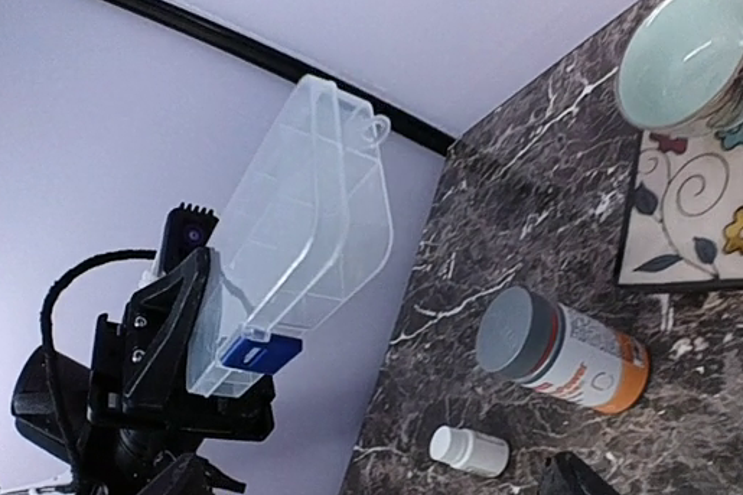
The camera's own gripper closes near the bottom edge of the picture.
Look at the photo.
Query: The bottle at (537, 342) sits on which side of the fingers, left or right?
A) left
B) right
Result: B)
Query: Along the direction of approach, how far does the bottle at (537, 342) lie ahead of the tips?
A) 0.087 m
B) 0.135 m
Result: B)
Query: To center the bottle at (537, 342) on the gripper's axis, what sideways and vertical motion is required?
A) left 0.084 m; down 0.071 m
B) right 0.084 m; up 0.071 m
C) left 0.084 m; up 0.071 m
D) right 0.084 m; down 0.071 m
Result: D)
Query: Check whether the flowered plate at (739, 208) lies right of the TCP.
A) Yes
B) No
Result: A)
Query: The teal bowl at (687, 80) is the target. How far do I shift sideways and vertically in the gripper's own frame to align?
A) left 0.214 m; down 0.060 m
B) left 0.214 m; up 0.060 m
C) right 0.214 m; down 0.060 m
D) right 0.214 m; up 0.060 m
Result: D)
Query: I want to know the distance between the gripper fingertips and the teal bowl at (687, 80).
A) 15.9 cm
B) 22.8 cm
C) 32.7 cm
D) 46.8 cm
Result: C)
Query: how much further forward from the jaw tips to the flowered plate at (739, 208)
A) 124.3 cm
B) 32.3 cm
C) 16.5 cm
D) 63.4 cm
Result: C)
